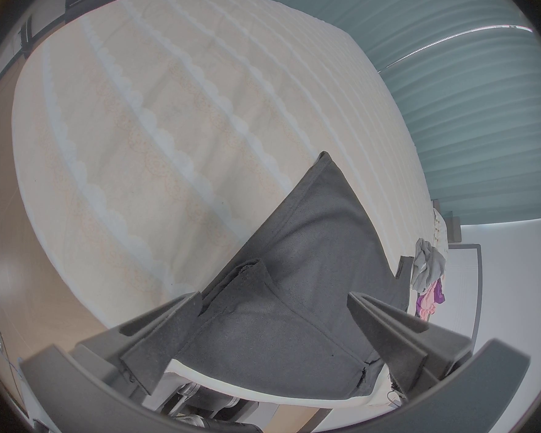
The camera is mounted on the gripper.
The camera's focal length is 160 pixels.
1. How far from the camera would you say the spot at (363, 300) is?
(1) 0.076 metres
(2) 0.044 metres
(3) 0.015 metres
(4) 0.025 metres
1
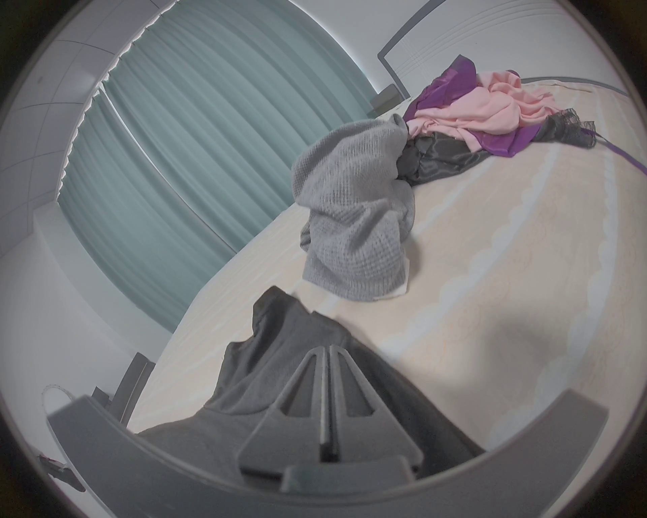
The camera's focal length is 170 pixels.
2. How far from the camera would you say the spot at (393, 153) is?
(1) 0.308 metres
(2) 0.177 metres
2
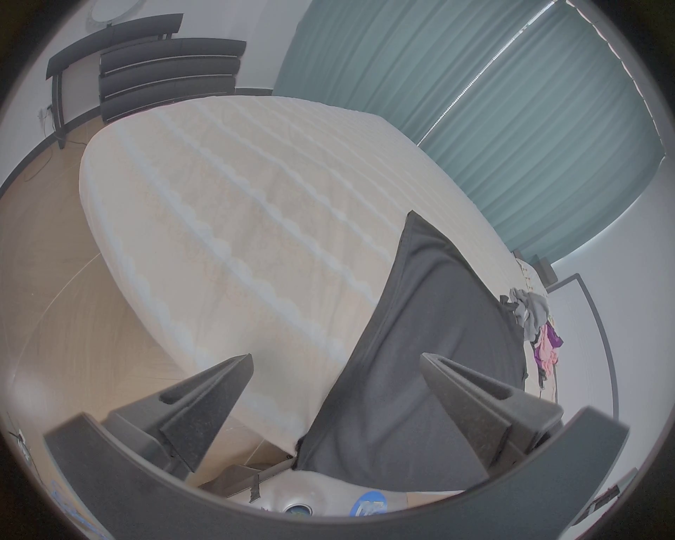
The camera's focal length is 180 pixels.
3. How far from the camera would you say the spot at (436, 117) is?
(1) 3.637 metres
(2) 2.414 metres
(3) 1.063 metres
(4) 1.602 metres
3
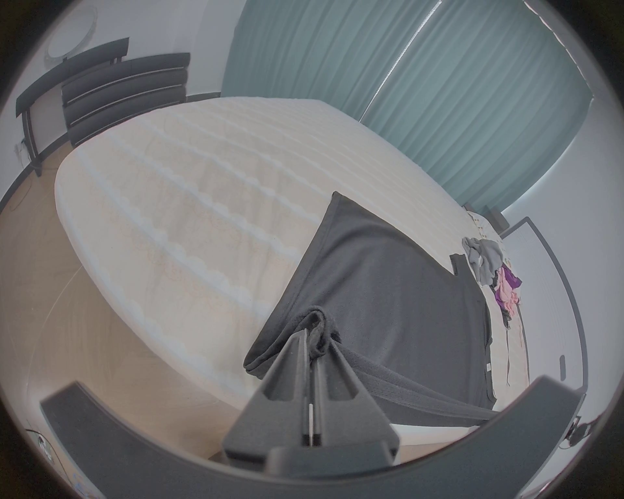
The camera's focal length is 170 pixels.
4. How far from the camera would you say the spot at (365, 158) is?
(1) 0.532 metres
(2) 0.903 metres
1
